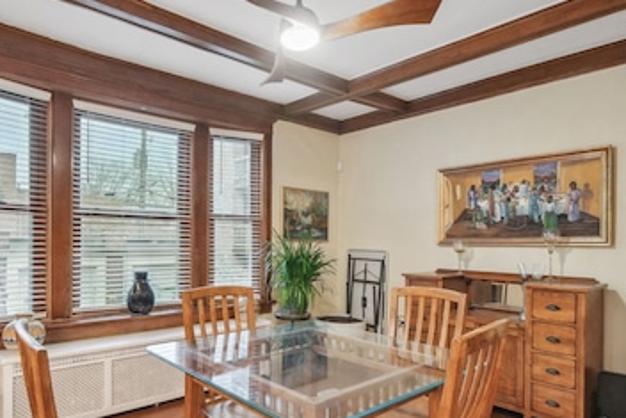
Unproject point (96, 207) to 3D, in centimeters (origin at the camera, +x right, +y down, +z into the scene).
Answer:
(-178, 0, 351)

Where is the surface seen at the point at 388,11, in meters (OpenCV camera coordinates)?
(0.34, -0.90, 2.13)

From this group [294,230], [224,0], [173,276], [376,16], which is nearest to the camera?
[376,16]

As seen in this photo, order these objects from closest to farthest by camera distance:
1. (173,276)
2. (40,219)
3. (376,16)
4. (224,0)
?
(376,16), (224,0), (40,219), (173,276)

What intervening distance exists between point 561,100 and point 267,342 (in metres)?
2.92

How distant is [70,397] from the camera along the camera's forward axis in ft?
9.37

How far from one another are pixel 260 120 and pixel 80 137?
67.5 inches

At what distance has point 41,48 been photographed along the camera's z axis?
311 centimetres

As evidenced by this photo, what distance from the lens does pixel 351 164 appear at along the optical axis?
5095 millimetres

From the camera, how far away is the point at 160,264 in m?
3.87

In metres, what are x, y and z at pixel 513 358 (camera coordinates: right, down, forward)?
(1.45, 1.11, 3.30)

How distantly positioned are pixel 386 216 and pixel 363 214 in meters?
0.32

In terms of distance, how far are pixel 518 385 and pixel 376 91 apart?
2.63 metres

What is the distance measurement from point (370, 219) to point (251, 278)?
1.44 m

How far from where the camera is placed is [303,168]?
4.89 m

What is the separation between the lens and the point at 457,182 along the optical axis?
414 cm

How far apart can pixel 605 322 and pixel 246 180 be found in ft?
10.7

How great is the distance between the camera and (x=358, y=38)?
3.22 meters

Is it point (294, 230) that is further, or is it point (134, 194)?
point (294, 230)

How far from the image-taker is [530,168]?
3.71 metres

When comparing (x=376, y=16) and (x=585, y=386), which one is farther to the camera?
(x=585, y=386)

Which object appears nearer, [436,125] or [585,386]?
[585,386]

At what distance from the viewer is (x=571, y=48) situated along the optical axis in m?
3.43
